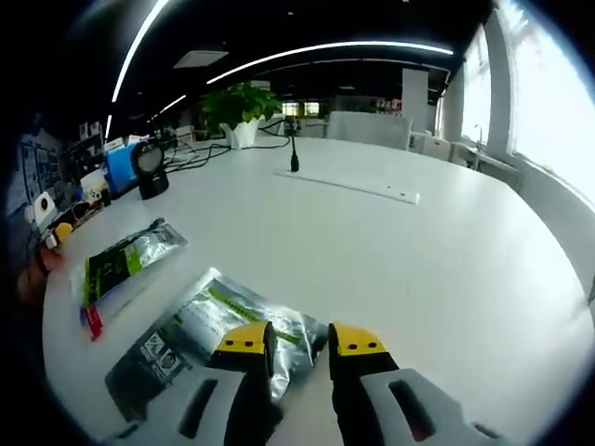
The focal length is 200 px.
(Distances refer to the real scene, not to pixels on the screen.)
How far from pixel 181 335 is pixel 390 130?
40.14 inches

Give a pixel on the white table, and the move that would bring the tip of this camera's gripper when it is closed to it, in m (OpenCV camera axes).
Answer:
(418,270), offset (0.093, -0.015, 0.038)

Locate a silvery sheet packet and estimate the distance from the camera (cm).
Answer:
(200, 324), 11.8 cm

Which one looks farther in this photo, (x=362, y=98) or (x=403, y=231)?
(x=362, y=98)

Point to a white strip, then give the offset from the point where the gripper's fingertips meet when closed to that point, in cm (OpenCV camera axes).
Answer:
[353, 186], offset (6.7, -13.2, 21.3)

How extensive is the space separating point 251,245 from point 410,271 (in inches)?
6.38

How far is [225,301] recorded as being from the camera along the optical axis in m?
0.139

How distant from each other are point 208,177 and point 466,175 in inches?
30.90

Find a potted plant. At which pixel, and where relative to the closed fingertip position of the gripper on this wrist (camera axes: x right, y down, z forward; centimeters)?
[244,107], offset (-27.6, -54.8, 52.7)

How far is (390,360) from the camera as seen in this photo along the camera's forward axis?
6.4 cm

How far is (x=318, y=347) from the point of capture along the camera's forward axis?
110mm

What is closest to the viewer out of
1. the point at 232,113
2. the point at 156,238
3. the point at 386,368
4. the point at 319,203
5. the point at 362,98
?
the point at 386,368

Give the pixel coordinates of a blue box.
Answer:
(121, 167)

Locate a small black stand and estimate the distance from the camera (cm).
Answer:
[295,156], 39.3 cm

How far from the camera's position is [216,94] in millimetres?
613

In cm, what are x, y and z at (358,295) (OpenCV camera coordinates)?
(3.9, 5.3, 14.7)

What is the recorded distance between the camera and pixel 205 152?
0.765 m

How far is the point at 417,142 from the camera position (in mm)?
2231

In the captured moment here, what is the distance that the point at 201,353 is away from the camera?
0.097 m

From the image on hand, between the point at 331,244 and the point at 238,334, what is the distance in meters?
0.139

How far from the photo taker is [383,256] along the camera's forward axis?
185mm

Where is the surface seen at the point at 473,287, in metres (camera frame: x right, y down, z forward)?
(0.161, 0.058, 0.137)

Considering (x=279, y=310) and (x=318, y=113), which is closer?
(x=279, y=310)
